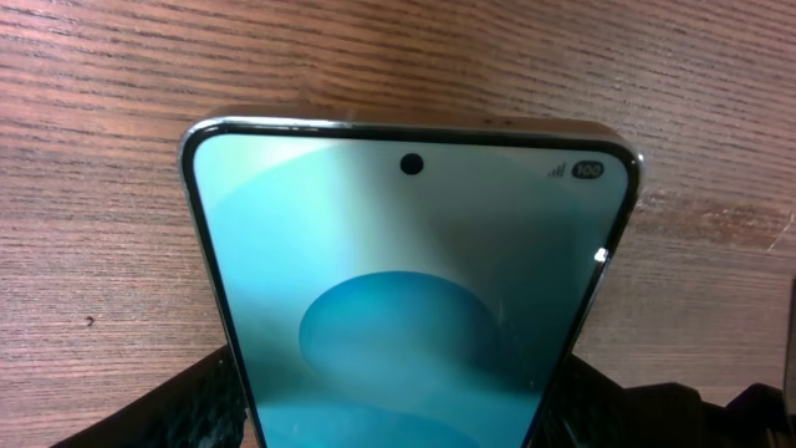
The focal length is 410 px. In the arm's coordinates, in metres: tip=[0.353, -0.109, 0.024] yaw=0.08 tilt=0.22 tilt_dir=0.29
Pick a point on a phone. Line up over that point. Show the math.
Phone: at (411, 234)
Going straight down, the gripper lands at: (394, 367)
Offset right in the picture ≈ 0.000 m
Offset up in the picture ≈ 0.041 m
Picture right, in the arm's axes = (cos(yaw), sin(yaw)) = (cos(0.08), sin(0.08)) = (0.997, 0.080)
Picture up, in the arm's axes = (-sin(yaw), cos(yaw)) = (-0.080, 0.997)
Move = offset right × picture right + offset up × picture up = 0.000 × (0.997, 0.080) + 0.041 × (-0.080, 0.997) = (-0.003, 0.041) m
Target = tip + move = (0.353, -0.109) + (-0.003, 0.041) = (0.350, -0.068) m
Length of the move = √((-0.003)² + 0.041²) = 0.041 m
Lined up before the move (within 0.02 m)? 0.041 ≥ 0.02, so no
